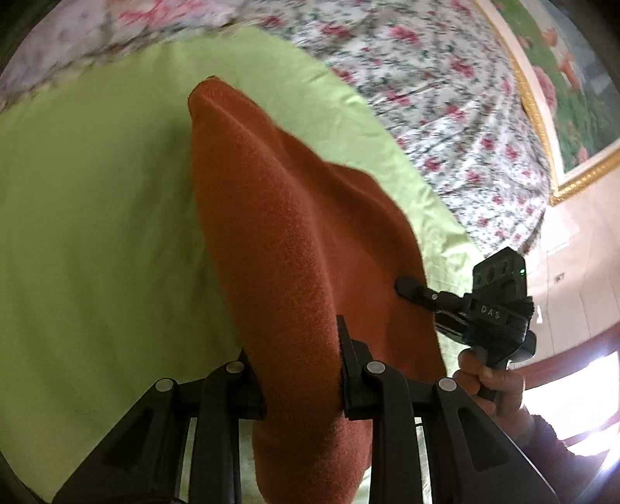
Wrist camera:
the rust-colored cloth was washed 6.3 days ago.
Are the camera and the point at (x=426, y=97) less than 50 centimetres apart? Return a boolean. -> true
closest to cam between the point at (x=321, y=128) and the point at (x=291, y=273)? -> the point at (x=291, y=273)
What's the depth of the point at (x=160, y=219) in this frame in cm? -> about 14.9 centimetres
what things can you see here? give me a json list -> ["rust-colored cloth", "light green sheet", "floral fabric", "framed picture", "black gripper jaws", "hand-held black gripper", "hand"]
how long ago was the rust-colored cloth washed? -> it was washed 6.3 days ago.
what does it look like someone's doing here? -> it looks like someone is lifting or folding a piece of cloth with two grippers.
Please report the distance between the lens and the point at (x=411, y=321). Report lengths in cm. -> about 19.2 centimetres
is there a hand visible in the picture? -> yes, there's a hand at the right side.
